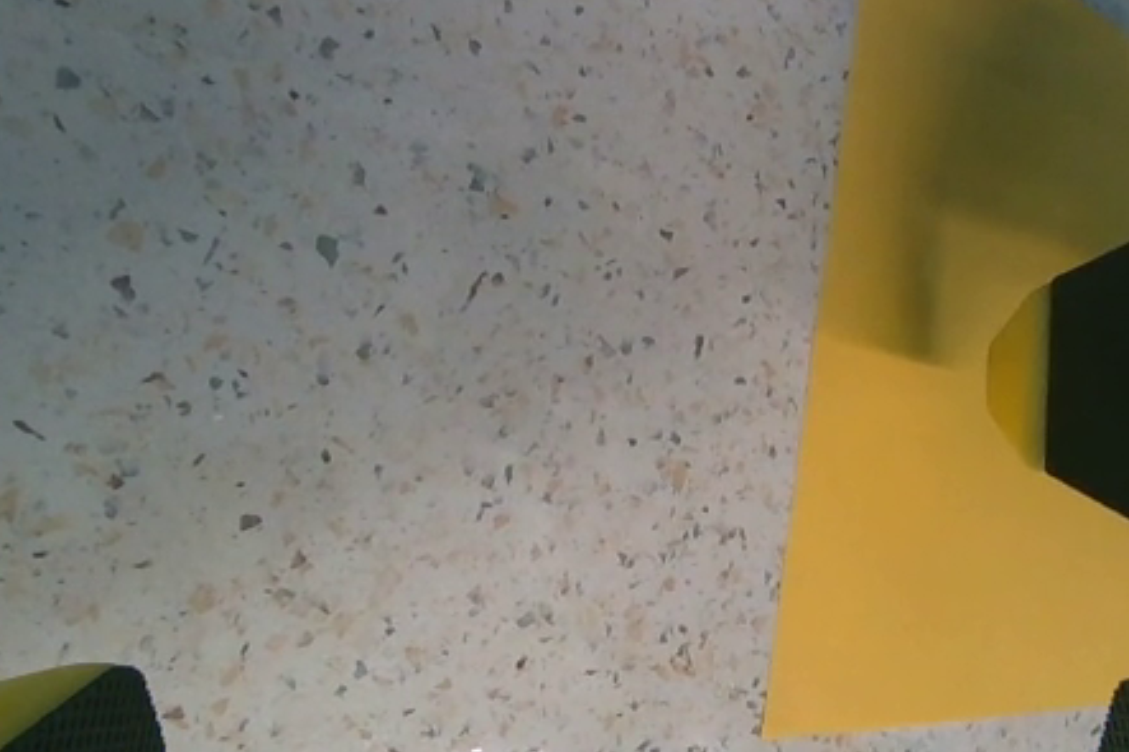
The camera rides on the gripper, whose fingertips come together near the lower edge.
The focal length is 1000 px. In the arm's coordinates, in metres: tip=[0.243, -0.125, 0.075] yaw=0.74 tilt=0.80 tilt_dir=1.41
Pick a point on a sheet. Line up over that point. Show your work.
Sheet: pixel (921, 508)
Where the gripper would land: (343, 582)
Gap right in the image ~ 0.139 m
Gap up in the image ~ -0.002 m
Image right, in the arm's axes = (cos(yaw), sin(yaw)) = (cos(0.74), sin(0.74)) = (0.738, 0.674)
Image up, in the arm's axes = (-sin(yaw), cos(yaw)) = (-0.674, 0.738)
Move = gap right * image right + gap up * image up = 0.139 * (0.738, 0.674) + (-0.002) * (-0.674, 0.738) = (0.104, 0.092) m
New position = tip + move = (0.243, -0.125) + (0.104, 0.092) = (0.347, -0.033) m
Length of the move = sqrt(0.104**2 + 0.092**2) = 0.139 m
Lined up before moving (within 0.02 m)? 0.139 >= 0.02, so no
